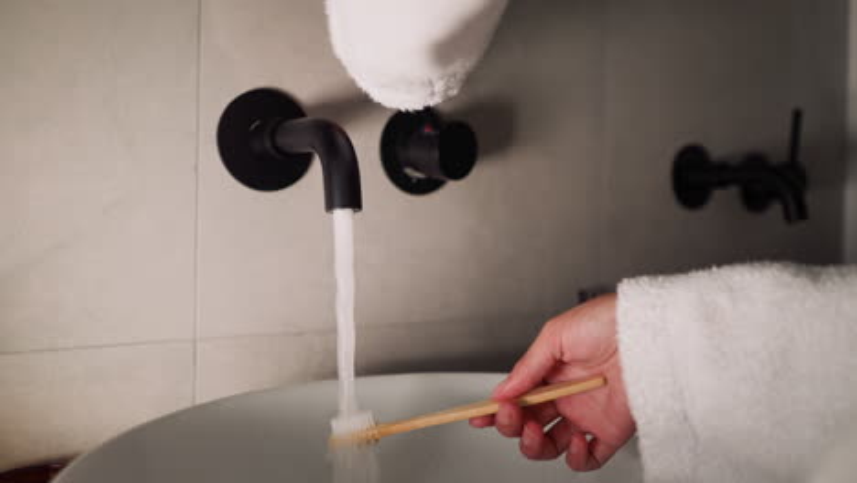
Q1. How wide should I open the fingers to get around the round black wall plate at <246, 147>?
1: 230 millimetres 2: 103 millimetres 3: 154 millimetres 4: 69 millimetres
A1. 4: 69 millimetres

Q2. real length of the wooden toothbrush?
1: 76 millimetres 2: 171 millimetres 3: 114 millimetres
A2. 2: 171 millimetres

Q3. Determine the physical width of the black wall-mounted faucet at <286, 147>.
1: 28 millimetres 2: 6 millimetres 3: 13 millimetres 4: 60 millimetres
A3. 4: 60 millimetres

